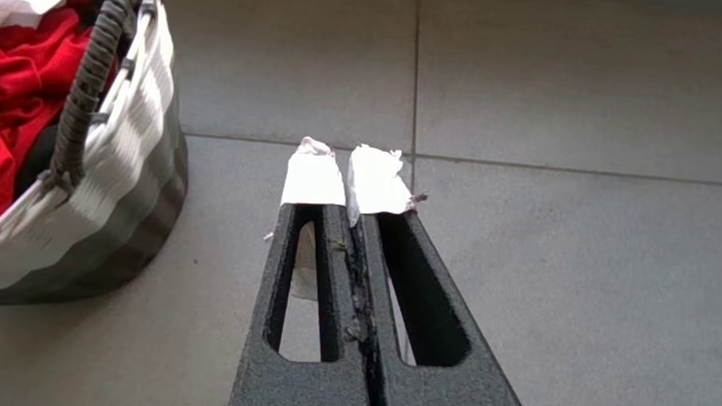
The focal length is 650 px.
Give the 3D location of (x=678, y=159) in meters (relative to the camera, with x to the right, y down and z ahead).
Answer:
(0.352, -0.051, 0.776)

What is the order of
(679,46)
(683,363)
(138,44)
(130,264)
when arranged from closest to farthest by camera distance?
(138,44)
(130,264)
(683,363)
(679,46)

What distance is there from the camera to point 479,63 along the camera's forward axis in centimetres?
78.5

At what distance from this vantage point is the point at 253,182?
715 millimetres

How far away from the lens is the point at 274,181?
717 mm

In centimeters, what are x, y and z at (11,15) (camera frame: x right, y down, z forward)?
(-20.5, -11.0, 36.1)

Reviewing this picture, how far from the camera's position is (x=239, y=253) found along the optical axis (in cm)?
68.8

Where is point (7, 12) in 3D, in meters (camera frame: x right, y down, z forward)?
(-0.203, -0.110, 0.354)

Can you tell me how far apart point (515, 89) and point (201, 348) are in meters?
0.457

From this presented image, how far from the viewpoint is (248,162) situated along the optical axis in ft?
2.366

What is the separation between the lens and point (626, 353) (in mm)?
703

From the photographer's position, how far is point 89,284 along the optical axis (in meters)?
0.585

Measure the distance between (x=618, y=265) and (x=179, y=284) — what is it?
46.4 cm

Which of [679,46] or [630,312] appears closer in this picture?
[630,312]

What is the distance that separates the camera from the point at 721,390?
2.307 ft

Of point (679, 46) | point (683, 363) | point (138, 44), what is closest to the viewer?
point (138, 44)

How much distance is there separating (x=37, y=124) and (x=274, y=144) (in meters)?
0.376

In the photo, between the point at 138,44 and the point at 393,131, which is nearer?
the point at 138,44

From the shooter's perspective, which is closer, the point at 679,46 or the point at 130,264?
the point at 130,264

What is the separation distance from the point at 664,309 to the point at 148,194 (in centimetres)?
54.0

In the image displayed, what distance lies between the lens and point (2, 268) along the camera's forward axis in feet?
1.227

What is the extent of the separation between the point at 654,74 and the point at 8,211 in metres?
0.726

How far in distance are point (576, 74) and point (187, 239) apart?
0.486 meters
